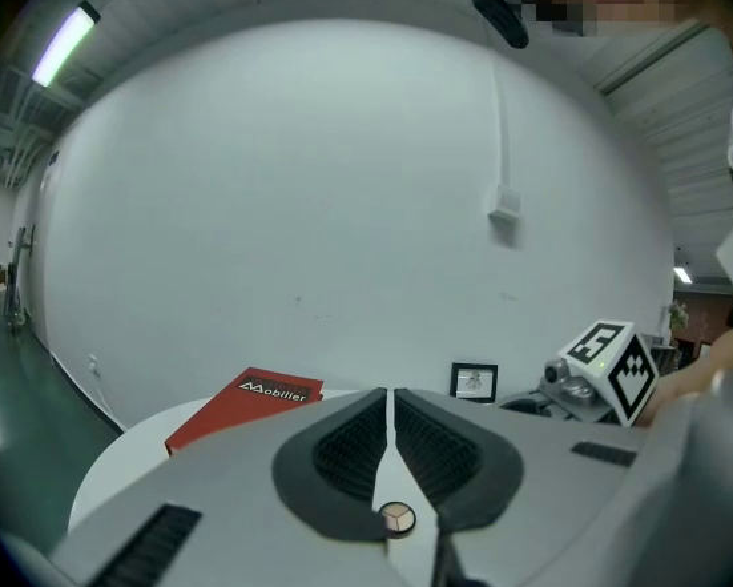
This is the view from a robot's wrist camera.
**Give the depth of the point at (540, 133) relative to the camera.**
47.4 centimeters

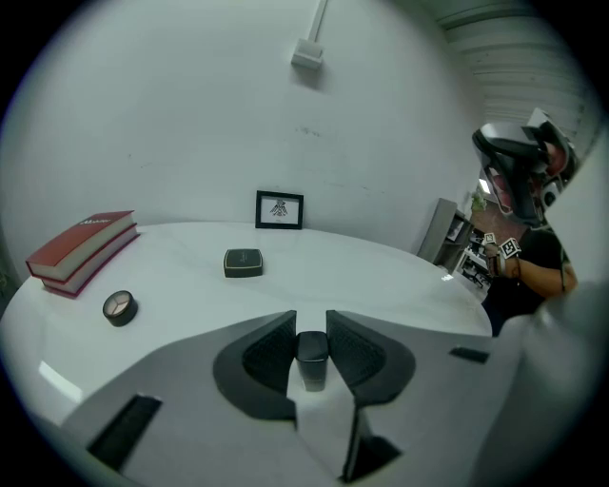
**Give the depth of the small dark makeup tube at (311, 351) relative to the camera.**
9.6 centimeters

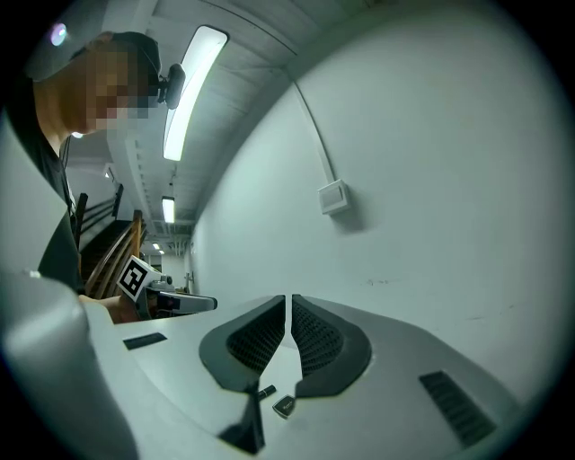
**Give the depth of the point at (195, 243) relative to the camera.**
274.0 centimeters

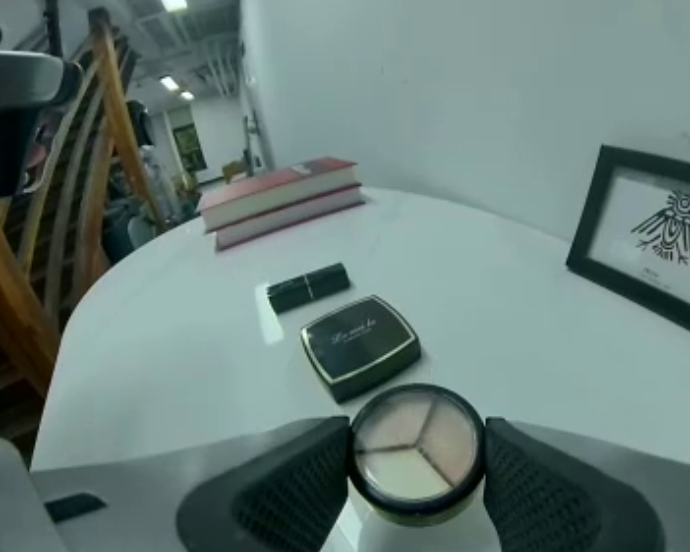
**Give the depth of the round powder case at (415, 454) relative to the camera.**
9.5 centimeters

